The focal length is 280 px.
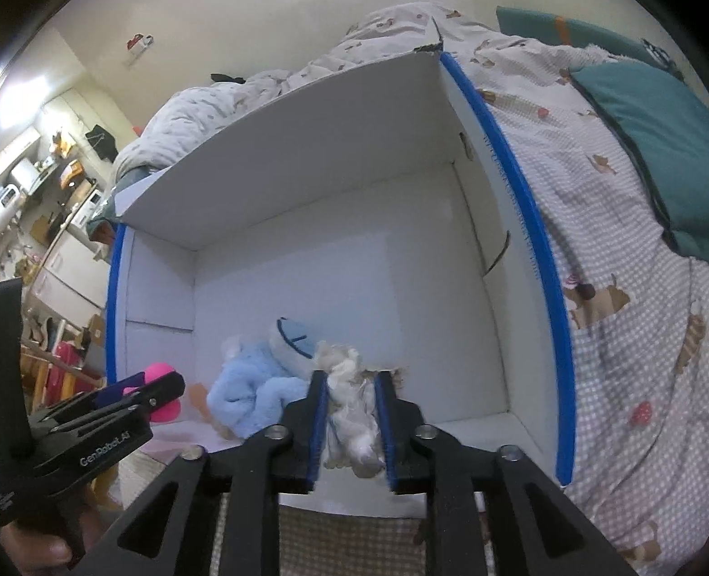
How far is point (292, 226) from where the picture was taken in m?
0.27

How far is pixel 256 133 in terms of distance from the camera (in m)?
0.17

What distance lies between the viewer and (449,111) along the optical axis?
0.17m

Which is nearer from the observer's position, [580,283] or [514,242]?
[514,242]

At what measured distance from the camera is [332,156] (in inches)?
8.27

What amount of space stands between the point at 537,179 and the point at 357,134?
0.21m

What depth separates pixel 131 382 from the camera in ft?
0.52

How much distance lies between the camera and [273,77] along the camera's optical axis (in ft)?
3.23

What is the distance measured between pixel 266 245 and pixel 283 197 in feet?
0.18

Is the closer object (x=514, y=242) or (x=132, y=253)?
(x=514, y=242)

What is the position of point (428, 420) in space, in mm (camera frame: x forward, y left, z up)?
(186, -55, -98)

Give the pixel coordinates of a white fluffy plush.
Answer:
[353,421]

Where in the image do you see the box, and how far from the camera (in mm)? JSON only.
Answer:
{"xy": [310, 145], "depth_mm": 196}

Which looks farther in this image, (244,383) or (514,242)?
(244,383)

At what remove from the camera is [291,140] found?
7.40 inches

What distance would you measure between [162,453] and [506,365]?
263mm

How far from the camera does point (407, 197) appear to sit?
0.762ft

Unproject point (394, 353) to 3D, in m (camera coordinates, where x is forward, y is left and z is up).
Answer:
(0.208, -0.031, -0.050)

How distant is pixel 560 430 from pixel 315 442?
87 millimetres
